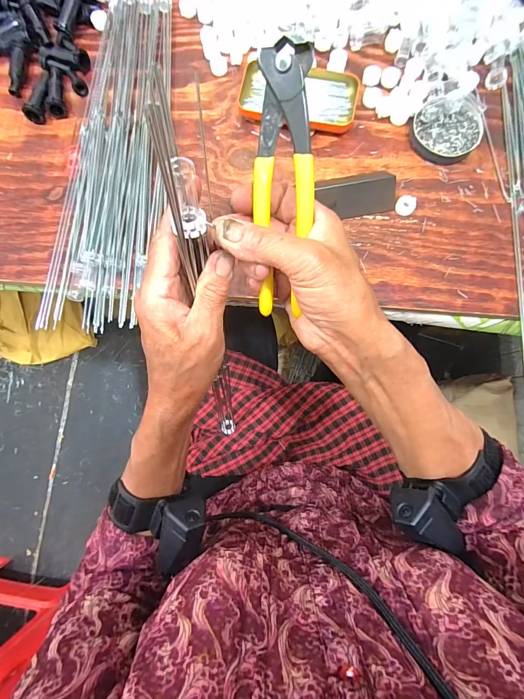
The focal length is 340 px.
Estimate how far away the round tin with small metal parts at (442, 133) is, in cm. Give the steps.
Edges: (410, 129), (484, 129)
Physical size across the view ≈ 9.0 cm
Size in the image = 484 − 410 = 74 px
Depth = focal length × physical size / size in the image = 340 × 9.0 / 74 = 41.4 cm
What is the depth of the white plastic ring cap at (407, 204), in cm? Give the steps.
Edges: (394, 206), (416, 206)
Physical size across the view ≈ 2.6 cm
Size in the image = 416 − 394 = 22 px
Depth = focal length × physical size / size in the image = 340 × 2.6 / 22 = 40.2 cm
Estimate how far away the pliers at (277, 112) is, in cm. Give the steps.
Edges: (269, 46), (269, 315)
Physical size across the view ≈ 18.1 cm
Size in the image = 315 − 46 = 269 px
Depth = focal length × physical size / size in the image = 340 × 18.1 / 269 = 22.9 cm
